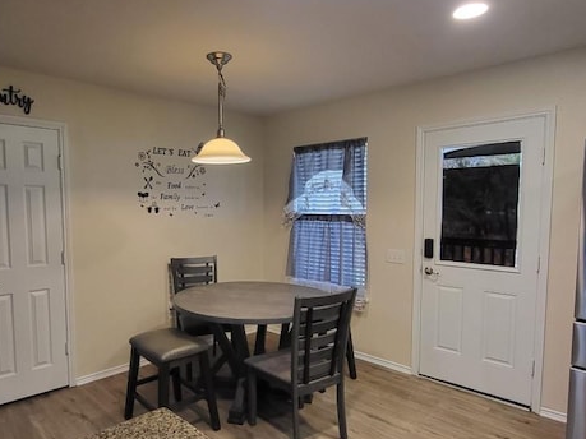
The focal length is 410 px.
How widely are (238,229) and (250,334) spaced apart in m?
1.18

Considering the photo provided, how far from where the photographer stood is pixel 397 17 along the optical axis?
223cm

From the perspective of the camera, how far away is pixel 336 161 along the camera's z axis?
399 centimetres

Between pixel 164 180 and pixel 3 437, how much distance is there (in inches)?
89.0

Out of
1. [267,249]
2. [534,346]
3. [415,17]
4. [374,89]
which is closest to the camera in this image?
[415,17]

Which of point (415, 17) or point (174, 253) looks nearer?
point (415, 17)

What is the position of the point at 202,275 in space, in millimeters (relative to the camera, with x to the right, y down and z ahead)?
(-838, 511, 3740)

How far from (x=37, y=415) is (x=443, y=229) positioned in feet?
10.8

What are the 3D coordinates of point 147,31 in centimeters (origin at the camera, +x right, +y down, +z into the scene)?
(-82, -105, 230)

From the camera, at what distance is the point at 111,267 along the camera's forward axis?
11.3 feet

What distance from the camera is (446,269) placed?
335 centimetres

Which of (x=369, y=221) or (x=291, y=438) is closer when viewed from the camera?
(x=291, y=438)

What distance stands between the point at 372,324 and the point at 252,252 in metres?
1.55

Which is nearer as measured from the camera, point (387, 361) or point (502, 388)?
point (502, 388)

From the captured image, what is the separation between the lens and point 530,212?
2945mm

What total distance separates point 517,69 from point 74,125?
3.29 meters

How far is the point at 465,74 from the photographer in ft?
10.5

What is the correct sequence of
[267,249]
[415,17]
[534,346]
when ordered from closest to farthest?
[415,17], [534,346], [267,249]

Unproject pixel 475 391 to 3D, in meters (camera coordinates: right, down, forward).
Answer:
(1.40, 1.32, 3.24)

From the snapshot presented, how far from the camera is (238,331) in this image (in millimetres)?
2889

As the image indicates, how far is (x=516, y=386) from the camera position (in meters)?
3.04

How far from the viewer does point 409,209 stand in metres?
3.53

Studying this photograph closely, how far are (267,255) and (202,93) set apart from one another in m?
1.94
